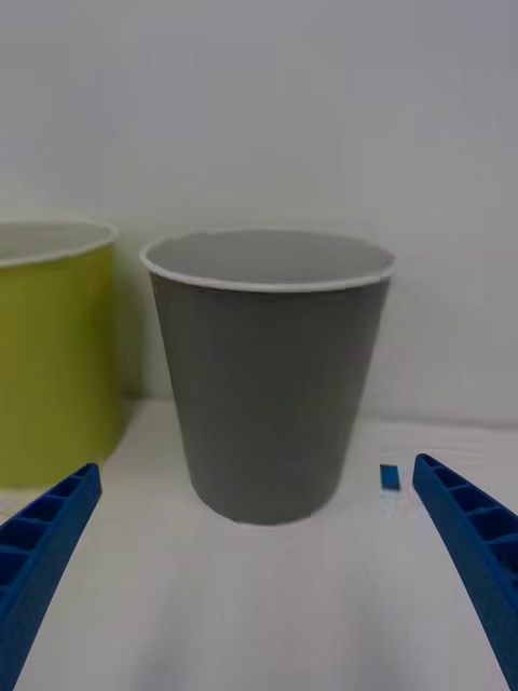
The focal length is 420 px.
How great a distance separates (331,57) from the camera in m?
0.367

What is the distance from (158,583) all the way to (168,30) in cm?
46.7

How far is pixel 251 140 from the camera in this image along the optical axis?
403 millimetres

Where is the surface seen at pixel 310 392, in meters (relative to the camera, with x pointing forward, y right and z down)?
(0.314, 0.039, 0.034)

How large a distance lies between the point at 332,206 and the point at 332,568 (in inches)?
13.05

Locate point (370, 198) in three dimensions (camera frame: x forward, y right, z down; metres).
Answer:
(0.416, 0.112, -0.146)

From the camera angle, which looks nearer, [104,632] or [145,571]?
[104,632]

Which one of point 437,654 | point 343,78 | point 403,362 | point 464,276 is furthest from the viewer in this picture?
point 403,362

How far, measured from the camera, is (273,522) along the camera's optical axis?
381 millimetres

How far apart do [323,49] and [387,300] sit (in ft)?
0.810

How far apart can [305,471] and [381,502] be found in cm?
10.5

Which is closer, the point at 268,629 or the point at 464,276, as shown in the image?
the point at 268,629

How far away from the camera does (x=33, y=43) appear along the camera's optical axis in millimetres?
384

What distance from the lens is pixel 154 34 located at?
0.372 metres

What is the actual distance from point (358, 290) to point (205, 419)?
0.156 metres

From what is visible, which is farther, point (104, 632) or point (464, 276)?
point (464, 276)

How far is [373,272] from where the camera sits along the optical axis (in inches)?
14.11

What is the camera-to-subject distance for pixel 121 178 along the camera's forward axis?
1.415ft

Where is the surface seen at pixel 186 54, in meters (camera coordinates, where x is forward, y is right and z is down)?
(0.376, -0.064, -0.262)

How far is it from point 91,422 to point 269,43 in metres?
0.387

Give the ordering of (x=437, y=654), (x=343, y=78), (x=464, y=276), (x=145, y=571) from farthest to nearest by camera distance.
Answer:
(x=464, y=276), (x=343, y=78), (x=145, y=571), (x=437, y=654)

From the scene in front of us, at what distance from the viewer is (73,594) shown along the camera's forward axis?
321 millimetres

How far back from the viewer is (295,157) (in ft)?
1.331
